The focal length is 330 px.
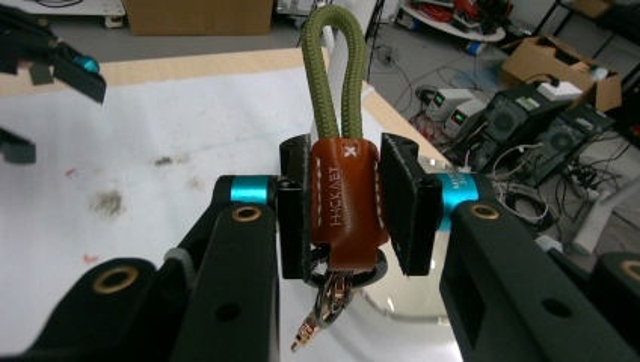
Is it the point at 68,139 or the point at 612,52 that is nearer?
the point at 68,139

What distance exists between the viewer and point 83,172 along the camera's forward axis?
30.1 cm

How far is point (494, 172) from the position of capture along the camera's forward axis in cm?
146.9

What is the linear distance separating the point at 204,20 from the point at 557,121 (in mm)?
1705

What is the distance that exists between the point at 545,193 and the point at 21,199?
1.73 metres

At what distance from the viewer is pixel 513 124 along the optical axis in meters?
1.32

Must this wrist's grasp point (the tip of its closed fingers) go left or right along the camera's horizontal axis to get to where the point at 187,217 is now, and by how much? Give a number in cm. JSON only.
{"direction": "left", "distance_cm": 12.7}

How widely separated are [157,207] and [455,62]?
2.47 meters

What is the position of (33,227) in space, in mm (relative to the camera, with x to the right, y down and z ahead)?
(-227, 37, 259)

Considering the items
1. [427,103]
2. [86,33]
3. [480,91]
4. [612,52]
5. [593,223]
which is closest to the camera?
[593,223]

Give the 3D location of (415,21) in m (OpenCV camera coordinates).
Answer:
(0.743, -1.226, 2.520)

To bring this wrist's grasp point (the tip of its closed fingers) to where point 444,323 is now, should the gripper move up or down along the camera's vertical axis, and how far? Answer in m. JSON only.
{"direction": "down", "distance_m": 0.110}

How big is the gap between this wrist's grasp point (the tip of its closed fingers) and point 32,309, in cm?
24.5

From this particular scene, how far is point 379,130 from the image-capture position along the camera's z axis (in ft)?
1.48

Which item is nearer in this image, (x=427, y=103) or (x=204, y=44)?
(x=204, y=44)

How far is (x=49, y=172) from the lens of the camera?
0.962ft

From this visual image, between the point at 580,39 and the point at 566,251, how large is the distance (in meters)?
2.12

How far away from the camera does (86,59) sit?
267 millimetres

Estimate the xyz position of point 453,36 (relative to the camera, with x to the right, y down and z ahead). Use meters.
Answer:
(1.091, -1.170, 2.656)

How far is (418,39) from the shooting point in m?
2.45

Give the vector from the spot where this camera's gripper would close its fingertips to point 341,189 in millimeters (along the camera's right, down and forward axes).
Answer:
(-2, -4, -10)

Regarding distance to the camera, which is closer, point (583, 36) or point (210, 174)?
point (210, 174)

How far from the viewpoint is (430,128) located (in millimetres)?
1676

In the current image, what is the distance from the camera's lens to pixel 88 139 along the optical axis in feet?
1.08

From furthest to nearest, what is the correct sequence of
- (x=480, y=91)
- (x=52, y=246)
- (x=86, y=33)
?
(x=480, y=91) > (x=86, y=33) > (x=52, y=246)

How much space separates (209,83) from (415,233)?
0.42 metres

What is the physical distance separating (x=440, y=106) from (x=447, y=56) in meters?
0.93
